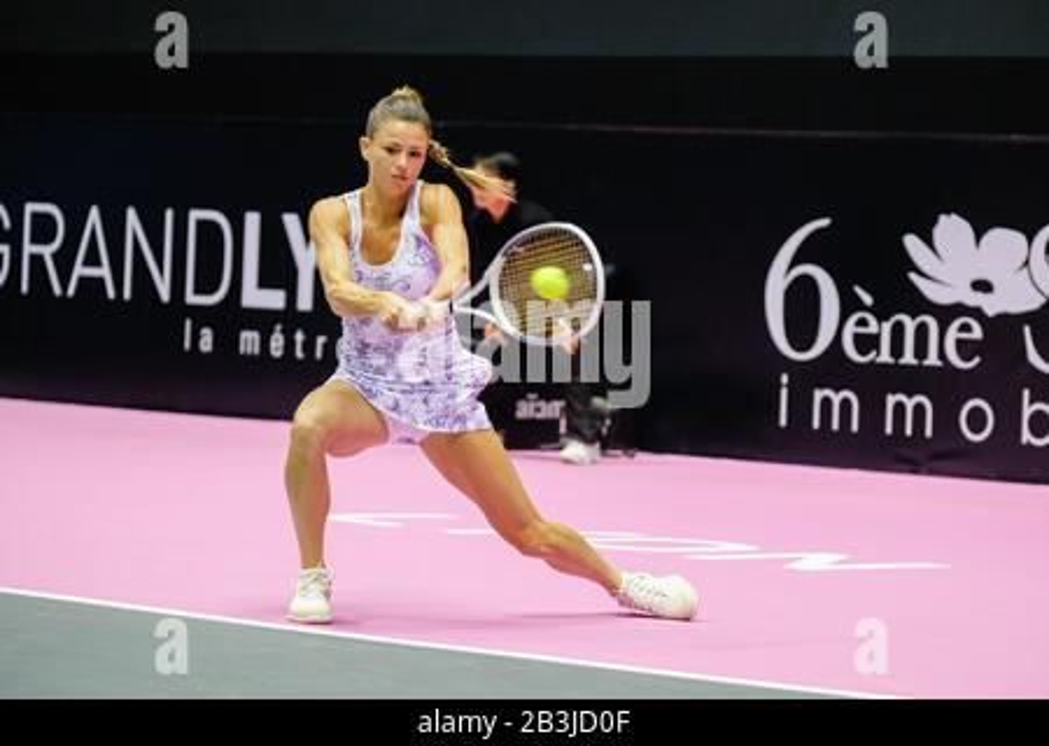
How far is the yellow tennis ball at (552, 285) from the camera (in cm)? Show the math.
Edges: (529, 283), (570, 283)
Actual size: about 15.6 cm
Size in the image = 570 - 529 = 41 px
Focal length: about 4080 px
Distance from the camera = focal length * actual size / size in the image = 4080 * 15.6 / 41 = 1552.4 cm
